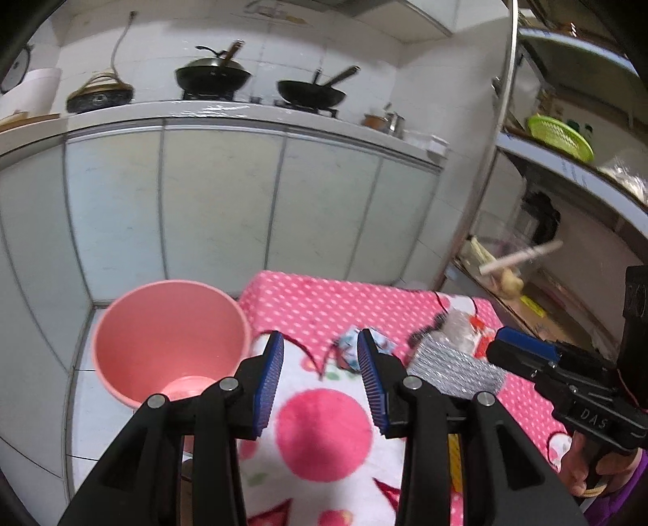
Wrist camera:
**Question:** Tell me the distance from the viewpoint to the surface at (197, 405). No need to be exact. Tell me briefly.
**Answer:** The camera is 7 cm from the surface at (197, 405).

**Question:** Quick check: how far is the silver foil bag at (457, 364) from the pink spotted cloth at (324, 307)? No need to be exact. Tell me briefly.
**Answer:** Looks like 22 cm.

**Question:** Between the pink bin at (170, 340) and the surface at (242, 270), what's the distance? No need to be exact. Tell me briefly.
**Answer:** It's about 58 cm.

**Question:** what is distance of the pink bin at (170, 340) to the camera
No need to be exact. Tell me briefly.
**Answer:** That's 36 cm.

**Question:** So how much further back is the surface at (127, 235) than the pink spotted cloth at (324, 307), then? No need to be exact. Tell me briefly.
**Answer:** Around 26 cm, I think.

**Question:** The crumpled blue-white wrapper at (350, 343) is how far from the camera? No need to be exact. Tell me briefly.
**Answer:** It's about 29 cm away.

**Question:** Tell me the distance between the surface at (318, 162) and the crumpled blue-white wrapper at (350, 343). No need to be exact. Tell me briefly.
**Answer:** Just about 70 cm.

**Question:** Judge whether the surface at (488, 180) lies more than 80 cm away from the camera.
**Answer:** No.

